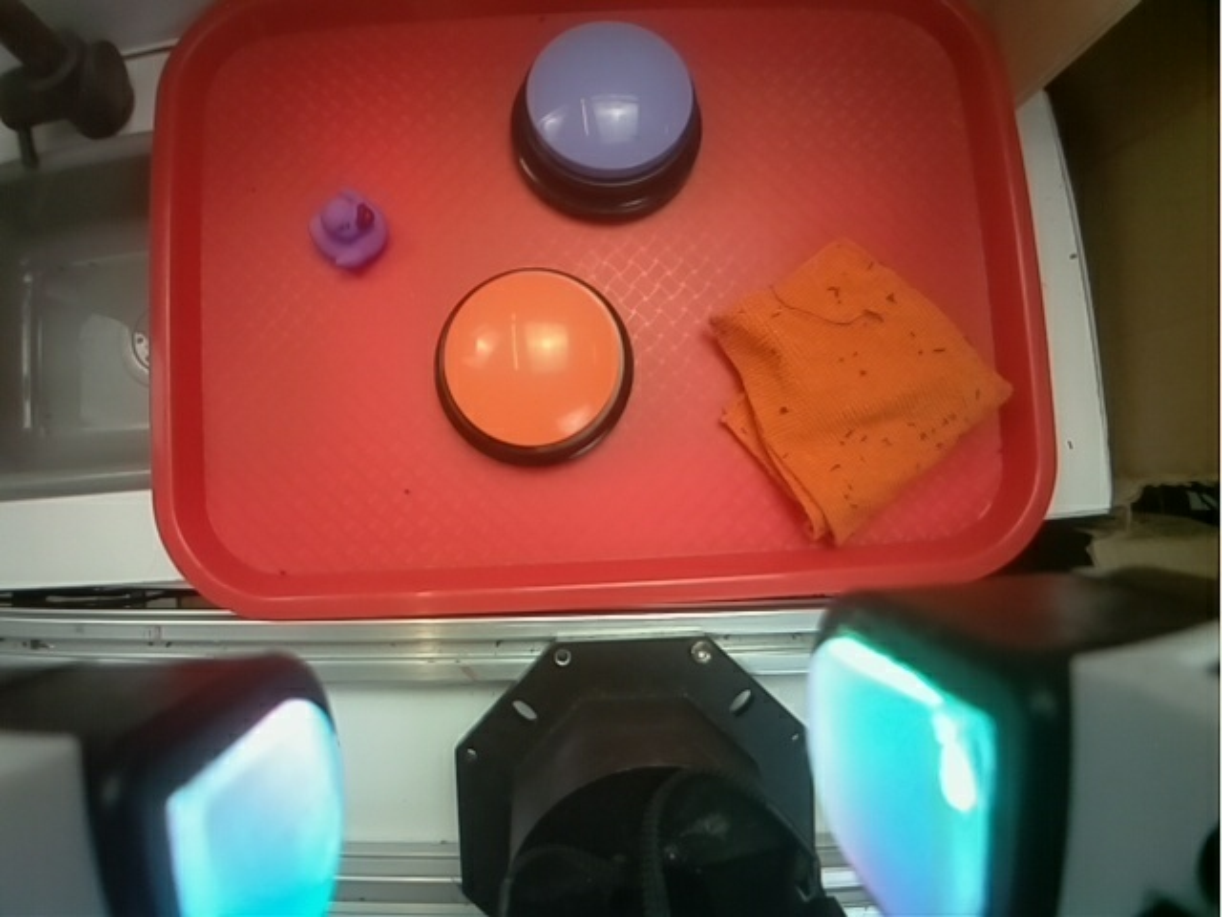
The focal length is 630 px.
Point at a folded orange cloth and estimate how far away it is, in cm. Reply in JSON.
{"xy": [862, 383], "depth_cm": 26.6}
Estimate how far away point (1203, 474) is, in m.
0.261
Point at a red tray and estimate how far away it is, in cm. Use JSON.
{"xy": [289, 497], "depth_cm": 28.4}
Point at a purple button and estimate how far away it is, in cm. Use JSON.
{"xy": [608, 117], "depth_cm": 26.0}
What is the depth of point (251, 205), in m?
0.290
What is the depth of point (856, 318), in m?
0.269
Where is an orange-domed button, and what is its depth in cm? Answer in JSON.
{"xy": [533, 358], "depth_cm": 26.0}
